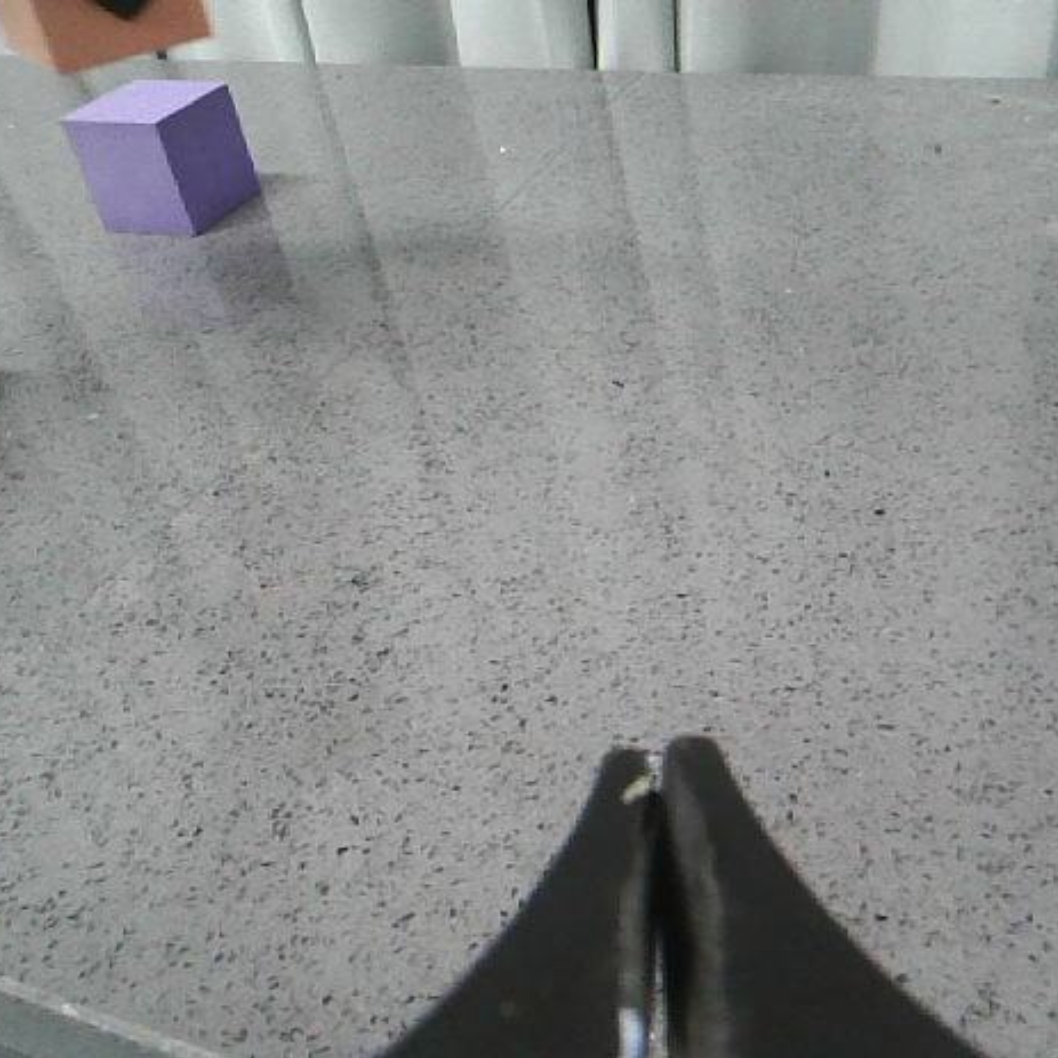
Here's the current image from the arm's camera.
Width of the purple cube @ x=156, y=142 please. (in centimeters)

Probably around 8.2 centimeters.

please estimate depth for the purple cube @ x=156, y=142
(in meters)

Maybe 0.560 meters.

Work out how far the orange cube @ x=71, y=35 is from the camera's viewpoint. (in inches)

It's about 16.4 inches away.

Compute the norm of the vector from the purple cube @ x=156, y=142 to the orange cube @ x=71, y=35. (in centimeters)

Best guess: 14.6 centimeters.

